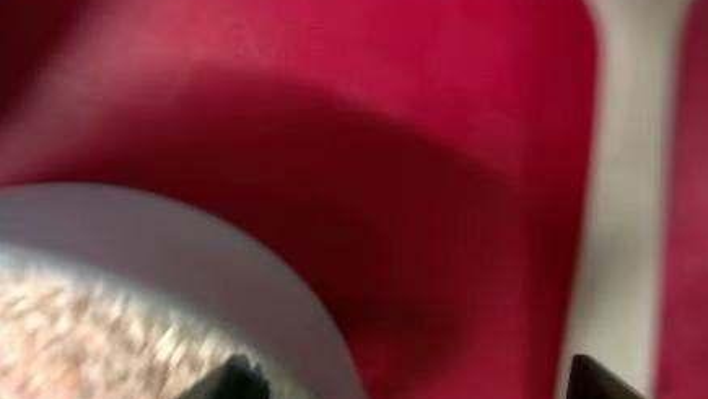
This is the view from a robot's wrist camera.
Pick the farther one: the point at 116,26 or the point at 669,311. the point at 669,311
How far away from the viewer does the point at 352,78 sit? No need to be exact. 98mm
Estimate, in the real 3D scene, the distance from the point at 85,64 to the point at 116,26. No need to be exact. 9mm
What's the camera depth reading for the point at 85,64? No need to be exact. 97mm
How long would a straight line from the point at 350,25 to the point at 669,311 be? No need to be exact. 96mm
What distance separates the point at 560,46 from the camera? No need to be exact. 95mm
